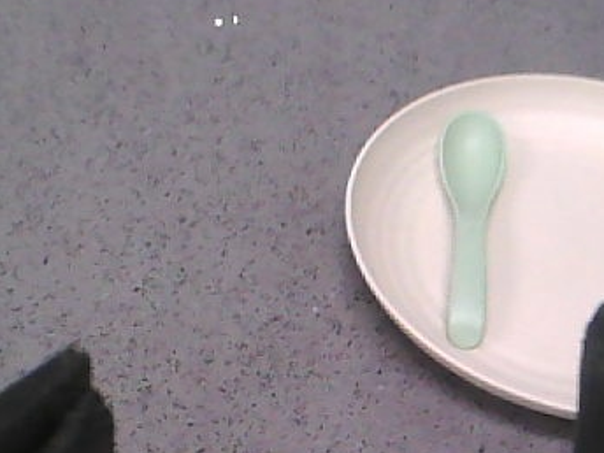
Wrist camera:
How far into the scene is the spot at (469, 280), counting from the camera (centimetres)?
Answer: Approx. 39.5 centimetres.
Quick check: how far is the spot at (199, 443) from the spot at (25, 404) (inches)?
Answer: Approx. 10.7 inches.
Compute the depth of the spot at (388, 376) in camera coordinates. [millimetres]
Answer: Approx. 376 millimetres.
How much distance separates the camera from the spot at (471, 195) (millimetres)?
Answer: Approx. 432 millimetres.
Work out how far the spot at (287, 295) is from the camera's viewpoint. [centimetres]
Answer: Approx. 40.8 centimetres.
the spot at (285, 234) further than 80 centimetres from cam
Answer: No.
